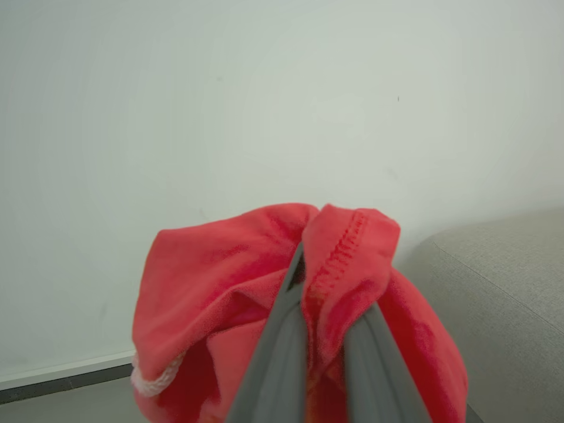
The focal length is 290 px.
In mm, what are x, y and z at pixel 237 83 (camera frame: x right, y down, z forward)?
(-74, -219, 509)

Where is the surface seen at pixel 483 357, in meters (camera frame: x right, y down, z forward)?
(0.338, 0.247, 0.429)

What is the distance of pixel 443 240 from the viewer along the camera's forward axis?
1.885 feet

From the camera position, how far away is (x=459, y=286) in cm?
49.0

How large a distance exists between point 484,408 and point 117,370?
29.21 inches

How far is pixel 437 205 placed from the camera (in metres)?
0.750

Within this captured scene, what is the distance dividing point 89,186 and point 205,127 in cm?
21.4

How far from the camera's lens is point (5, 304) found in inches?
21.19

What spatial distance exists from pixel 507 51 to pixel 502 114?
0.490 ft

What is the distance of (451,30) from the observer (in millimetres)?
570

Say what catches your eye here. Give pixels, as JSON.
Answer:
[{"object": "red fabric", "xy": [216, 281]}]

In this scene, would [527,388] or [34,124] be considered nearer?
[527,388]

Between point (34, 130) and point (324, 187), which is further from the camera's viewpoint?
point (324, 187)

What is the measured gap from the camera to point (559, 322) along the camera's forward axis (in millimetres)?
353

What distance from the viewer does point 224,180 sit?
0.565m

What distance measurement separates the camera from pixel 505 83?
656 millimetres

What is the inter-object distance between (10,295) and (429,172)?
35.49 inches
